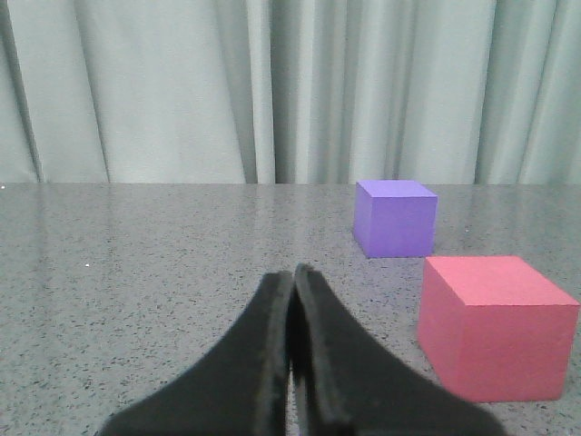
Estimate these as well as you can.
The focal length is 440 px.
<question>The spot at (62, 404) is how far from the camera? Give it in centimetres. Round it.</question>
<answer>23 centimetres.</answer>
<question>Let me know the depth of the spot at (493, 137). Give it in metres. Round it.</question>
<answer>0.69 metres.</answer>
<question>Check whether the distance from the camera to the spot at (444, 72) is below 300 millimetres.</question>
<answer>No.</answer>
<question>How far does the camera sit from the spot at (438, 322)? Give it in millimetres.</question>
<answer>257 millimetres.</answer>
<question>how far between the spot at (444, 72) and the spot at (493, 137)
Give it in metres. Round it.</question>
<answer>0.13 metres.</answer>
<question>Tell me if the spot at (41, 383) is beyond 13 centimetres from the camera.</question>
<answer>Yes.</answer>
